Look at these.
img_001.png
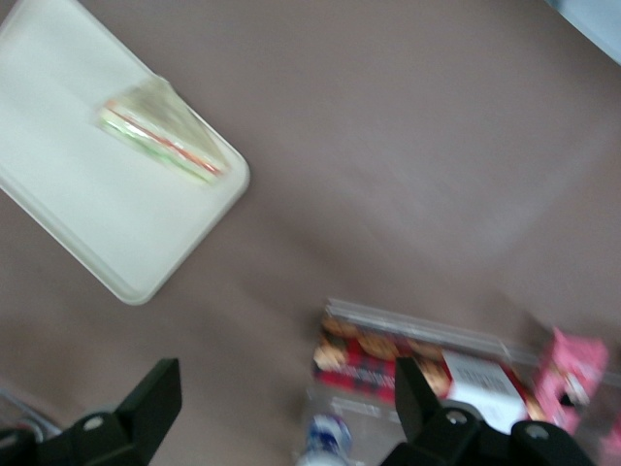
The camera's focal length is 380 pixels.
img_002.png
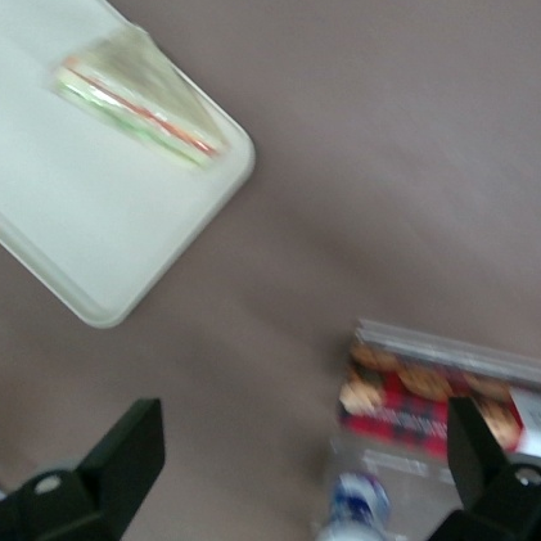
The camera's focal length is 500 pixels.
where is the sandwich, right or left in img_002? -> Left.
